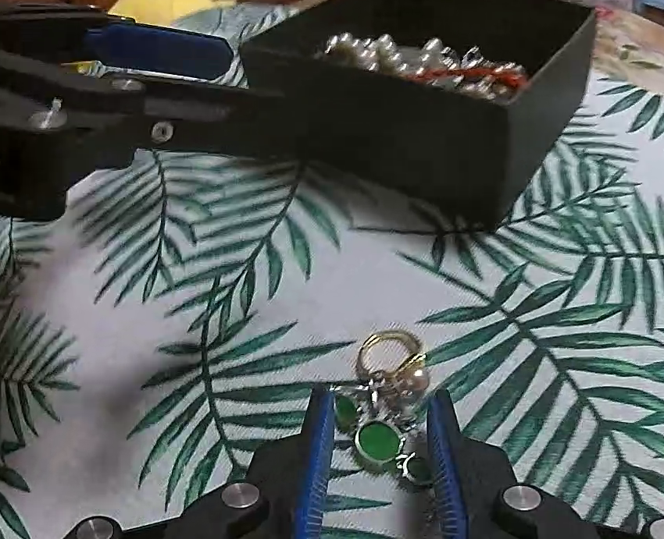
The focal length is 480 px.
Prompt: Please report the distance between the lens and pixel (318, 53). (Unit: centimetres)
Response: 23.5cm.

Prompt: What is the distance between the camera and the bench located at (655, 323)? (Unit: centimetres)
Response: 13.8cm.

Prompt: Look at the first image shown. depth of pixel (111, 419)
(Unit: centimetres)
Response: 15.0cm.

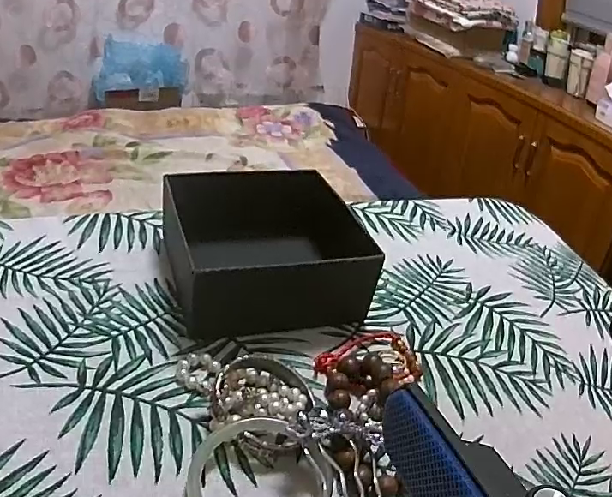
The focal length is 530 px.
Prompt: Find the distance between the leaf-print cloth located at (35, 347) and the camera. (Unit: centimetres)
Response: 29.2cm.

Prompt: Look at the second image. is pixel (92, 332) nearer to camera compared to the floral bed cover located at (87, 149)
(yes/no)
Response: Yes.

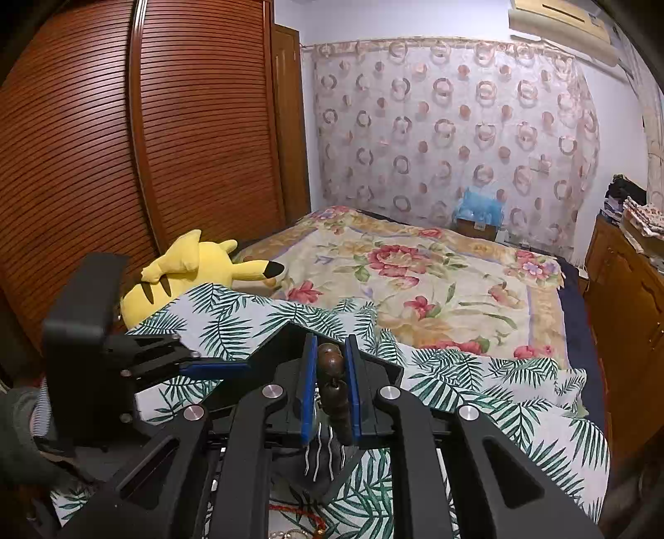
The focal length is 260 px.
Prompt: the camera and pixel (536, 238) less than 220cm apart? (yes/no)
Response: Yes.

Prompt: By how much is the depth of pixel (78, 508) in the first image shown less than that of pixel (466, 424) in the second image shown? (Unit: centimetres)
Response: 17.7cm.

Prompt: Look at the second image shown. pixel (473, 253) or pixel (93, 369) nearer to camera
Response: Pixel (93, 369).

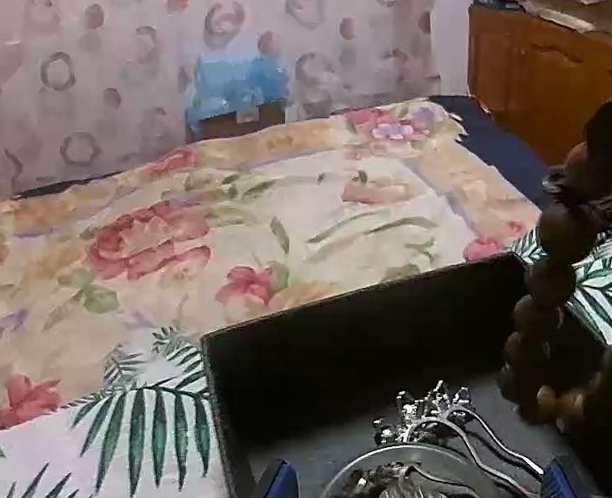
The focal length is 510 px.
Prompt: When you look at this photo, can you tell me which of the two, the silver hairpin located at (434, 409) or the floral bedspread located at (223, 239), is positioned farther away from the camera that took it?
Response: The floral bedspread.

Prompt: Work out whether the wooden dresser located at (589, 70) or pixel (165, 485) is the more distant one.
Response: The wooden dresser located at (589, 70).

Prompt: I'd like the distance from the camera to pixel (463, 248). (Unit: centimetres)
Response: 78.8cm.

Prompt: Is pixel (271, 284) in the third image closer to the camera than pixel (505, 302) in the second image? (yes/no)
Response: No.

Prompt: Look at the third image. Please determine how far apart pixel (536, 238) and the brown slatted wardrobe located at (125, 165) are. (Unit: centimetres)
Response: 237.3cm.

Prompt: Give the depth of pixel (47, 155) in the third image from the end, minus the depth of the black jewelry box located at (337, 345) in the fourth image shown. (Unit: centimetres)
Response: 98.4cm.

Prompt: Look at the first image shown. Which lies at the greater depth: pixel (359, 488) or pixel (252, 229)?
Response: Pixel (252, 229).

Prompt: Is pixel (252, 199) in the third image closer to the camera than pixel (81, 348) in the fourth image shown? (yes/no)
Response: No.

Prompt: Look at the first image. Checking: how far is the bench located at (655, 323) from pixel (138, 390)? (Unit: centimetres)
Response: 18.2cm.

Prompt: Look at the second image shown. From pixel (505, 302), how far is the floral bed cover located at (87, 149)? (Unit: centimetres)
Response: 111.8cm.

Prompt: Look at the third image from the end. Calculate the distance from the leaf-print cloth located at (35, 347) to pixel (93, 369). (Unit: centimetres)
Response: 4.3cm.

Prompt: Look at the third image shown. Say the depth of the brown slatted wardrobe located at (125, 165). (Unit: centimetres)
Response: 61.9cm.

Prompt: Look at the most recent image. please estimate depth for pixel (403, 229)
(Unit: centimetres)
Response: 86.0cm.

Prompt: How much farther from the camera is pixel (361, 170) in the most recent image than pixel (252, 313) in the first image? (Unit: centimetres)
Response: 91.4cm.

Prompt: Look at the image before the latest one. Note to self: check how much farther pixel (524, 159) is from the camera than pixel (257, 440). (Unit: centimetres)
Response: 117.4cm.

